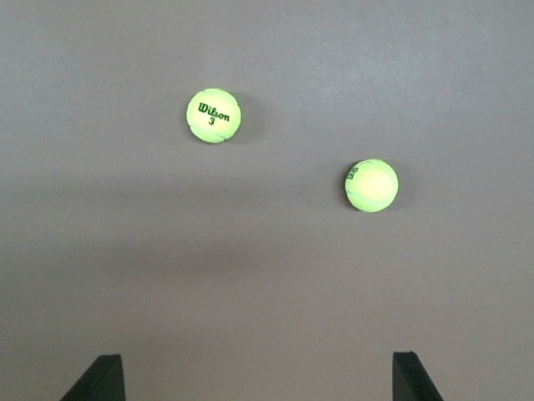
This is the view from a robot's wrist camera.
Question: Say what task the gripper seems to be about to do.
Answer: Probably picking up a ball

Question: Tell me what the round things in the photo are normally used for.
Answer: Playing tennis

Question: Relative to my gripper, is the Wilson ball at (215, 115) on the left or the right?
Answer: left

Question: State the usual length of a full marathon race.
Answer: A full marathon is about 42.2 kilometres, or 26.2 miles, long.

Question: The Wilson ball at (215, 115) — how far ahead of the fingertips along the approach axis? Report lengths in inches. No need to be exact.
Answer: 16

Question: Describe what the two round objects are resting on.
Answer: A plain grey surface

